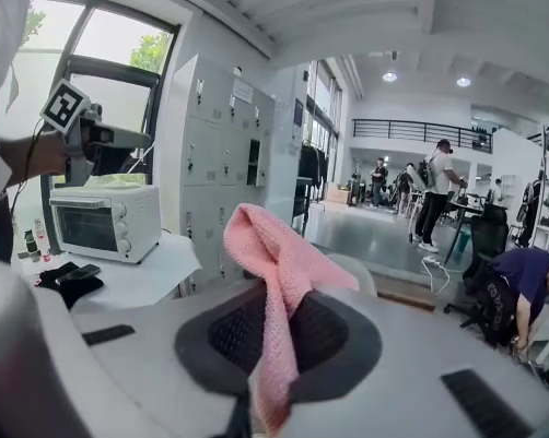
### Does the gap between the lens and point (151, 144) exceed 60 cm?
yep

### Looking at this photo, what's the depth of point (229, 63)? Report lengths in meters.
1.283 m

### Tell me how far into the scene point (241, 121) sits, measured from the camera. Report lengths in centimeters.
117.6 cm

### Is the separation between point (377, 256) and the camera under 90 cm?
nope

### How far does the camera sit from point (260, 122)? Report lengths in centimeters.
134.9 cm

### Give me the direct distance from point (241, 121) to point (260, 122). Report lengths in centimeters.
24.6 cm

